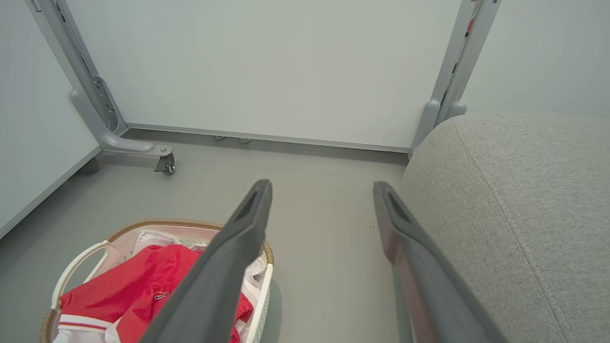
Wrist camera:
**Question:** Is the camera more than 500 mm away from the spot at pixel (76,180)? Reply YES or NO.
**Answer:** YES

**Question:** From the camera, how far is the spot at pixel (294,200)? Tell me briefly.
**Answer:** Somewhere near 706 mm.

**Question:** If you measured straight from the spot at pixel (341,27) to the spot at pixel (37,67) with a ruler, what would you get? Tell me briefly.
**Answer:** Best guess: 701 mm.

